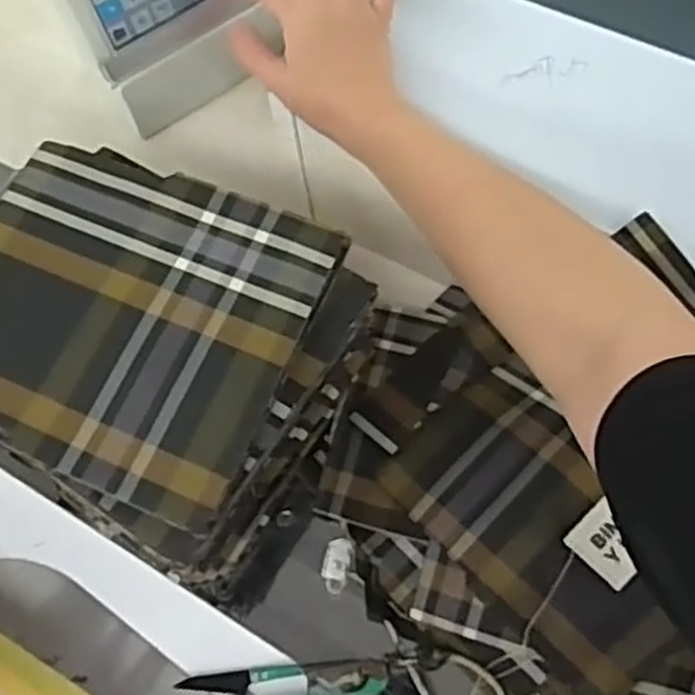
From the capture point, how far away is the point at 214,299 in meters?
0.365

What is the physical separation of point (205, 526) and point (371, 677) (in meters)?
0.138

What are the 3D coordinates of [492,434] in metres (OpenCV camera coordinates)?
(0.078, 0.047, 0.437)

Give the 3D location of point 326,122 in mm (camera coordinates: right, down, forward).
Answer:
(-13, -140, 495)

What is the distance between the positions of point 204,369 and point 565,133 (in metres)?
0.314

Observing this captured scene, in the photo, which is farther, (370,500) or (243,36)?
(243,36)

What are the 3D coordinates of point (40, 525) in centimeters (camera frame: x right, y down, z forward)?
(-17.0, 9.9, 43.8)

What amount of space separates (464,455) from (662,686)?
0.477ft

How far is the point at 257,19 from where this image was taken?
1.648ft

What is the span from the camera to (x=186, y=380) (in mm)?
352

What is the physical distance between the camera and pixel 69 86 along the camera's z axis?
0.591 m

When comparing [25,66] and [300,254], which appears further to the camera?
[25,66]

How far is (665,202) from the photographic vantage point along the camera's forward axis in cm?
50.9

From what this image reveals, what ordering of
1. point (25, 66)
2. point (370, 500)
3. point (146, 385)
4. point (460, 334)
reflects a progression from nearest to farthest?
point (146, 385) < point (370, 500) < point (460, 334) < point (25, 66)

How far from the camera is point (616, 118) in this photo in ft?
1.721

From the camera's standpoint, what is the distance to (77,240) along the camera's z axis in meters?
0.377

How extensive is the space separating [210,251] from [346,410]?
141 mm

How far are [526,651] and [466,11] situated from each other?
400 millimetres

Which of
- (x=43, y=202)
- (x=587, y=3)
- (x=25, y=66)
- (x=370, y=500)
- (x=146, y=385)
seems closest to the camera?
(x=146, y=385)

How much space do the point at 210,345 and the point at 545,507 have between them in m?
0.190

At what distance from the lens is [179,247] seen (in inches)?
14.76

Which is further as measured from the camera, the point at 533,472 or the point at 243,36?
the point at 243,36

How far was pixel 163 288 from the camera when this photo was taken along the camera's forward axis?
367mm
